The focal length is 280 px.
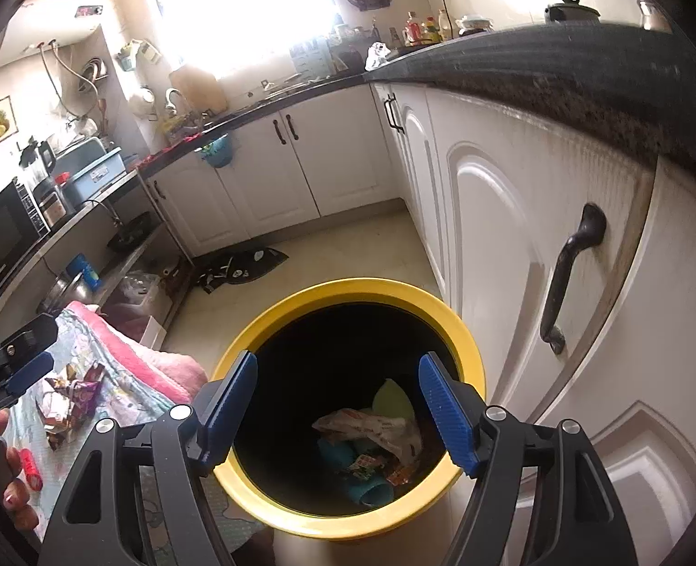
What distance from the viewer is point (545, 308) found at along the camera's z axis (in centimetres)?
15.4

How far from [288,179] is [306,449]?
3.919 feet

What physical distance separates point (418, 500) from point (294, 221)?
140.9 cm

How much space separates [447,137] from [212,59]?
182.0cm

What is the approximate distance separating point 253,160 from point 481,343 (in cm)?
121.9

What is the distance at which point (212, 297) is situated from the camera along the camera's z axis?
4.396 ft

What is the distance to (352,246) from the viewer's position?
1306mm

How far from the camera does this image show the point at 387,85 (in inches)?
26.06

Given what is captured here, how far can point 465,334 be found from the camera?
229 mm

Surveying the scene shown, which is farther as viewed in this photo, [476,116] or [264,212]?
[264,212]

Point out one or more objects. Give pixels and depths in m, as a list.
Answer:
- yellow-rimmed bin (472, 346): 0.219 m

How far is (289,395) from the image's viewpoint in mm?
348

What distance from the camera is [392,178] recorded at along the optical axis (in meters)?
1.276

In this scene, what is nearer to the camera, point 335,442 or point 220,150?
point 335,442

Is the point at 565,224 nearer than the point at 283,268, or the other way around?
the point at 565,224

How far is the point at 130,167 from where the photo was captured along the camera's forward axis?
1137 mm

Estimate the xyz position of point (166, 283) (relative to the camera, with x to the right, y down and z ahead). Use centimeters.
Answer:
(-93.1, 0.0, 123.6)

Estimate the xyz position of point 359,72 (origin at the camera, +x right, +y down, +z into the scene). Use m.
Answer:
(0.073, -1.174, 1.252)
